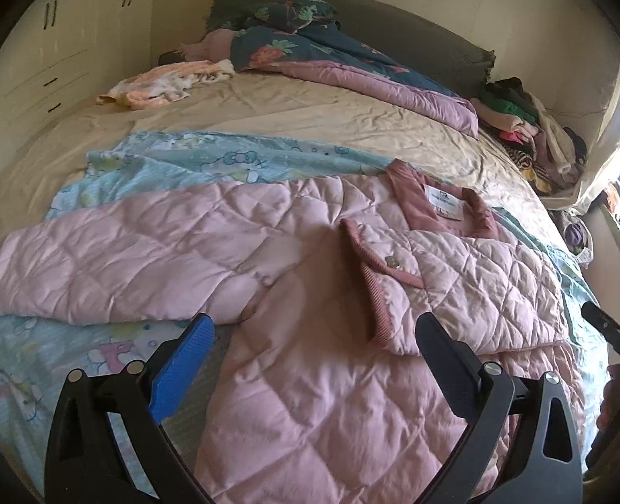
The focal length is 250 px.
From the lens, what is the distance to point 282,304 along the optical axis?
0.204 meters

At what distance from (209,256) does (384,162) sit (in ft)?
1.171

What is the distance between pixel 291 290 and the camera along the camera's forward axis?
21.4 cm

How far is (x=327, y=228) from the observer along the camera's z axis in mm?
272

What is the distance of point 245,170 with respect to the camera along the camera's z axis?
1.143 ft

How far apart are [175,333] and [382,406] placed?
0.186 m

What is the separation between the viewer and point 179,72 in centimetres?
62.1

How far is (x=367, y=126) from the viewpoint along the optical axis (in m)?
0.610

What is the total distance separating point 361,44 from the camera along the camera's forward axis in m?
0.922

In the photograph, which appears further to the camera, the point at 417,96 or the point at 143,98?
the point at 417,96

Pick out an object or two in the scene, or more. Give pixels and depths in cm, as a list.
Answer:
- dark floral quilt (334,56): 81.4 cm
- light blue cartoon sheet (217,157): 35.6 cm
- beige bed (313,112): 59.6 cm
- small peach garment (165,85): 55.8 cm
- pink quilted jacket (322,378): 17.0 cm

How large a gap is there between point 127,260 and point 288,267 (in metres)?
0.159

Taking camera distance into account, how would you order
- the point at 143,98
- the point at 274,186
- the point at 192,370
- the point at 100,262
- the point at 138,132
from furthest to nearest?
1. the point at 143,98
2. the point at 138,132
3. the point at 274,186
4. the point at 100,262
5. the point at 192,370

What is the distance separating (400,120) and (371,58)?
0.490 m

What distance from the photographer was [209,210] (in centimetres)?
25.3

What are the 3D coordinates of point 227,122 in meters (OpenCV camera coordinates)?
(-0.184, -0.288, 0.476)

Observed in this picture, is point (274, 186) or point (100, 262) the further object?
point (274, 186)

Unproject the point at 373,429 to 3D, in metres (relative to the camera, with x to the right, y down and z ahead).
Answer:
(0.047, 0.134, 0.147)
